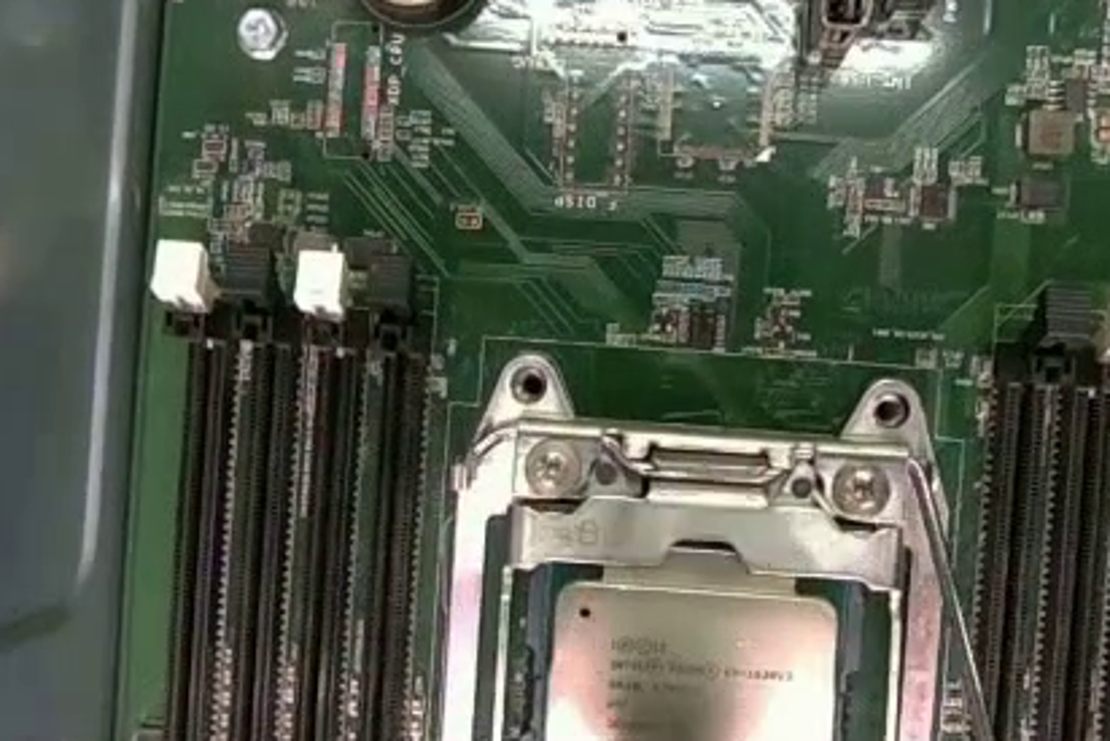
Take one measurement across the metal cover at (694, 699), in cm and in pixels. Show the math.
True span ≈ 4.2 cm
Endpoints: (551, 688), (833, 710)
Span in the image = √((833 − 551)² + (710 − 688)²) = 283 px
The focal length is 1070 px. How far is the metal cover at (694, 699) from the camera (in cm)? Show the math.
Depth = focal length × true span ÷ span in the image = 1070 × 4.2 ÷ 283 = 15.9 cm
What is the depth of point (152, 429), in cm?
16.6
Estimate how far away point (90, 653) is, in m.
0.162
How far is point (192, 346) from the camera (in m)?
0.163
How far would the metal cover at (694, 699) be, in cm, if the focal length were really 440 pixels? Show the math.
Depth = focal length × true span ÷ span in the image = 440 × 4.2 ÷ 283 = 6.5 cm
